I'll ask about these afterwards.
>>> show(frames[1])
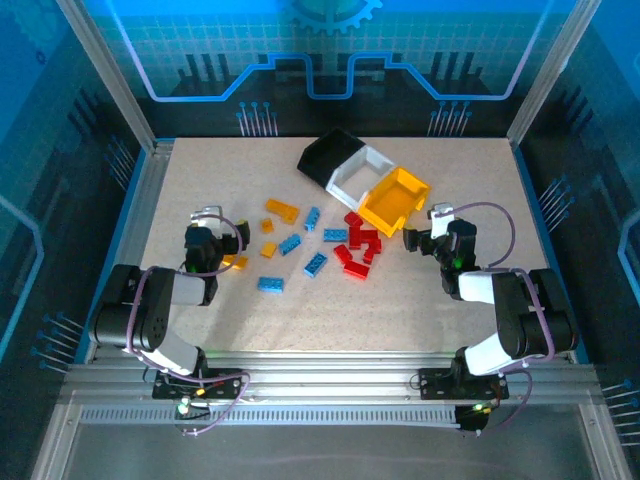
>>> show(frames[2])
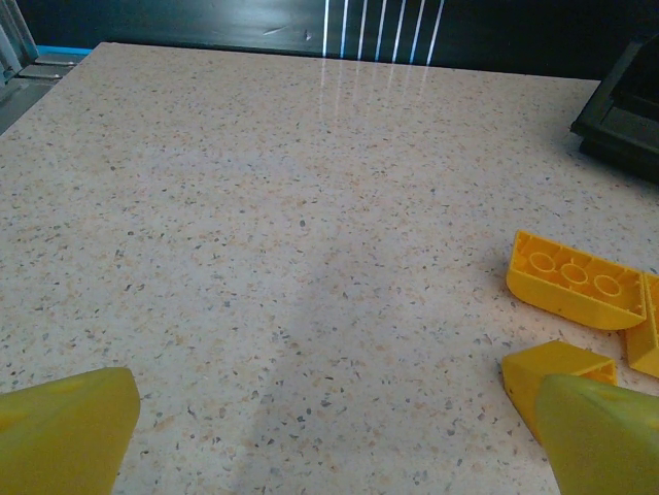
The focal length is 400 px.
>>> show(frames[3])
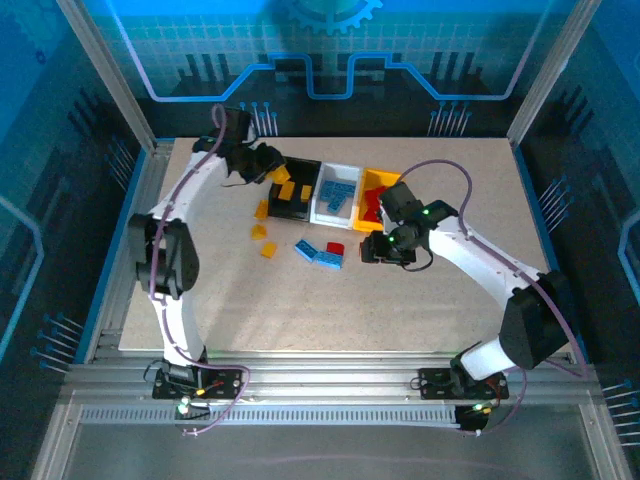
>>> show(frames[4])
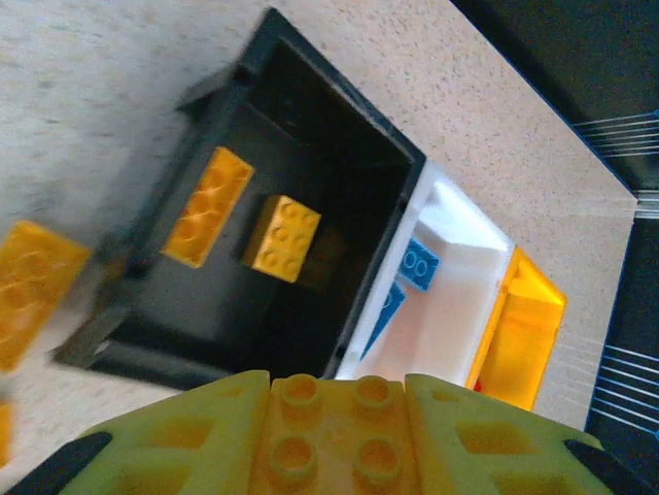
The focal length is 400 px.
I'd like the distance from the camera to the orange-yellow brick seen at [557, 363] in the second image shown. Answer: Around 16.5 cm.
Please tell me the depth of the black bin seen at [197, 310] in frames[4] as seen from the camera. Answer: Around 24.4 cm.
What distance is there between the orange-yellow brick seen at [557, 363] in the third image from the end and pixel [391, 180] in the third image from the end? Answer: Roughly 15.8 cm.
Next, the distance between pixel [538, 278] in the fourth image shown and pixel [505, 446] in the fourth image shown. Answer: Roughly 30.5 cm.
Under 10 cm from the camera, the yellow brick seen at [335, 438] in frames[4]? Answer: yes
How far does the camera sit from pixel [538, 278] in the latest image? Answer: I'd say 33.6 cm.
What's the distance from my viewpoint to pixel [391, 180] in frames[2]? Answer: Somewhere near 27.9 cm.
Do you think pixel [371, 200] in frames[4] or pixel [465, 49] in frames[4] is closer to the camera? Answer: pixel [371, 200] in frames[4]
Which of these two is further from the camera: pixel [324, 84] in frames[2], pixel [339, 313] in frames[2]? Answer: Probably pixel [324, 84] in frames[2].
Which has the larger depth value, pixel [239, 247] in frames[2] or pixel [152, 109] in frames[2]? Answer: Pixel [152, 109] in frames[2] is the more distant one.
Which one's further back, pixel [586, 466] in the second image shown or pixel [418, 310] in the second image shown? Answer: My answer is pixel [418, 310] in the second image shown.
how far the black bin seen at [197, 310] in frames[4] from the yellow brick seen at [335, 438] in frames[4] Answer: About 18.7 cm.
